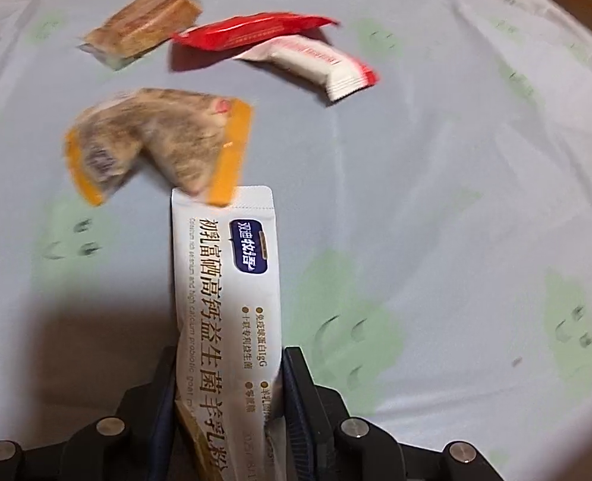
Seen from the camera, the spot at 183,230 lies at a depth of 5.0 in.
The spot at 194,252 and the spot at 438,195 are 4.9 in apart.
The z-distance from the camera to the spot at 289,405 is 3.7 in.
The z-distance from the camera to the spot at 438,195 is 7.0 in.
The z-distance from the camera to the spot at 194,252 is 4.8 in.
Subtracting the depth of the spot at 405,230 from that of the spot at 331,104 gives 1.7 in.
Seen from the camera, the spot at 439,367 lies at a depth of 5.2 in.
A string stretched from the spot at 331,104 to the spot at 439,367 would measure 6.0 in.
